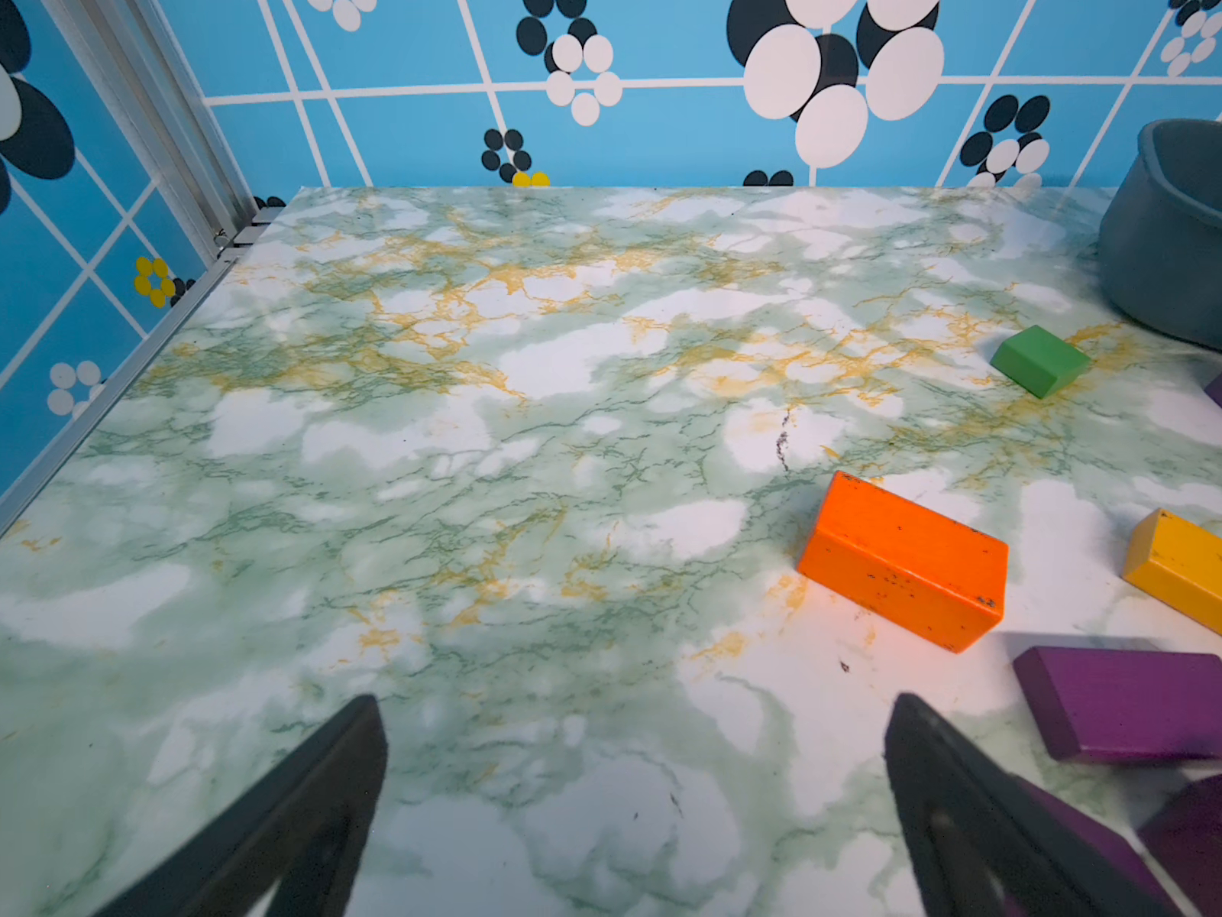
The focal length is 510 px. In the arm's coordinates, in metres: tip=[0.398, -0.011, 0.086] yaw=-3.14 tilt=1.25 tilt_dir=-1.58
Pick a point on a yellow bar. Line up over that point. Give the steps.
Yellow bar: pixel (1219, 584)
Going straight down, the gripper lands at: (620, 813)
Error right in the image: about 0.212 m
Error up in the image: about 0.060 m
Image right, in the arm's axes = (cos(yaw), sin(yaw)) = (cos(-3.14), sin(-3.14)) = (-1.000, -0.002)
Image up, in the arm's axes = (-sin(yaw), cos(yaw)) = (0.002, -1.000)
Move = error right * image right + error up * image up = 0.212 * (-1.000, -0.002) + 0.060 * (0.002, -1.000) = (-0.212, -0.060) m
New position = tip + move = (0.398, -0.011) + (-0.212, -0.060) = (0.186, -0.071) m
Length of the move = sqrt((-0.212)^2 + (-0.060)^2) = 0.220 m
Lined up already (within 0.02 m)? 0.220 >= 0.02, so no
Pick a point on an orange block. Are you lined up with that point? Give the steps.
Orange block: pixel (887, 552)
Going straight down, the gripper lands at: (620, 813)
Error right in the image: about 0.089 m
Error up in the image: about 0.063 m
Image right, in the arm's axes = (cos(yaw), sin(yaw)) = (cos(-3.14), sin(-3.14)) = (-1.000, -0.002)
Image up, in the arm's axes = (-sin(yaw), cos(yaw)) = (0.002, -1.000)
Move = error right * image right + error up * image up = 0.089 * (-1.000, -0.002) + 0.063 * (0.002, -1.000) = (-0.089, -0.063) m
New position = tip + move = (0.398, -0.011) + (-0.089, -0.063) = (0.309, -0.074) m
Length of the move = sqrt((-0.089)^2 + (-0.063)^2) = 0.109 m
Lined up (within 0.02 m)? 0.109 >= 0.02, so no
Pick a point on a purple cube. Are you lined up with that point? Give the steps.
Purple cube: pixel (1122, 704)
Going straight down, the gripper lands at: (620, 813)
Error right in the image: about 0.152 m
Error up in the image: about 0.023 m
Image right, in the arm's axes = (cos(yaw), sin(yaw)) = (cos(-3.14), sin(-3.14)) = (-1.000, -0.002)
Image up, in the arm's axes = (-sin(yaw), cos(yaw)) = (0.002, -1.000)
Move = error right * image right + error up * image up = 0.152 * (-1.000, -0.002) + 0.023 * (0.002, -1.000) = (-0.152, -0.023) m
New position = tip + move = (0.398, -0.011) + (-0.152, -0.023) = (0.246, -0.034) m
Length of the move = sqrt((-0.152)^2 + (-0.023)^2) = 0.154 m
Lined up (within 0.02 m)? 0.154 >= 0.02, so no
